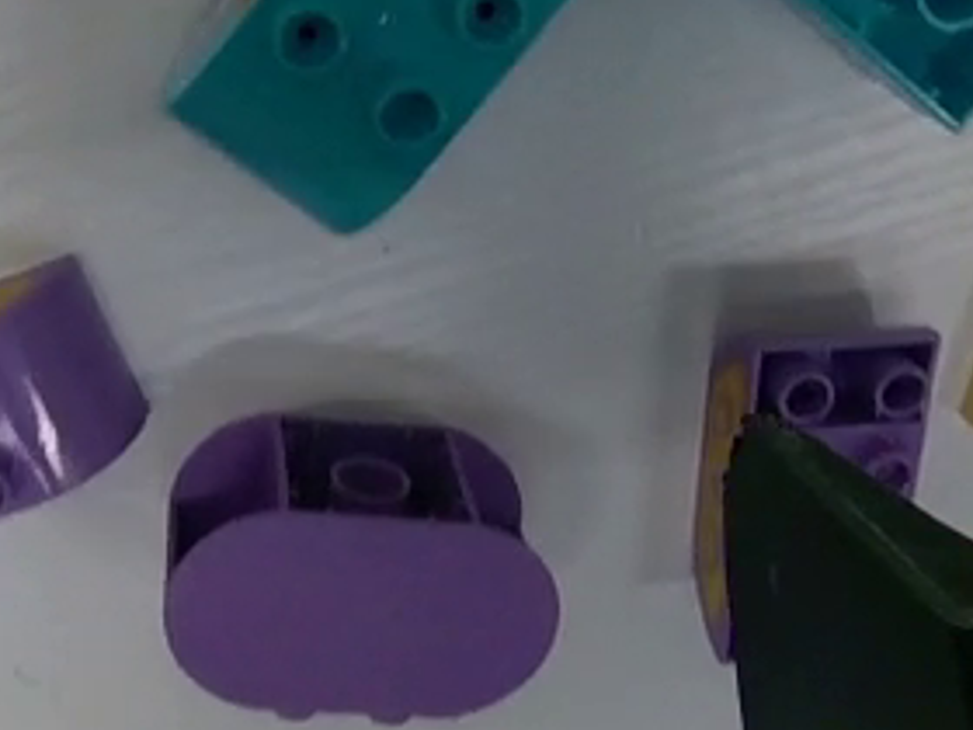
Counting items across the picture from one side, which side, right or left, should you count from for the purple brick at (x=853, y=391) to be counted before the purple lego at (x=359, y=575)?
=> Right
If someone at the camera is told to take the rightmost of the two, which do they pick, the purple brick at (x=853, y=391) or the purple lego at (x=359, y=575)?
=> The purple brick
